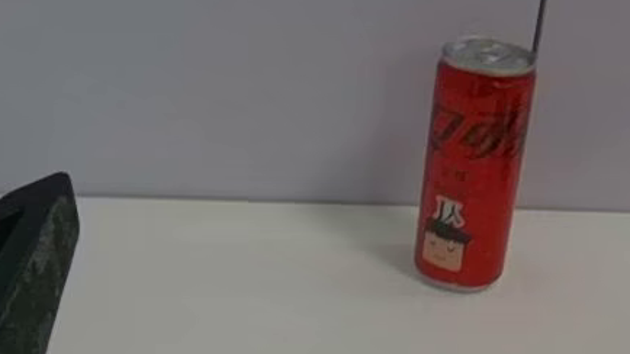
[INFO] the can at x=479, y=95 length estimate: 15 cm
[INFO] the can at x=479, y=95 est. width: 5 cm
[INFO] distance camera to the can at x=479, y=95: 51 cm
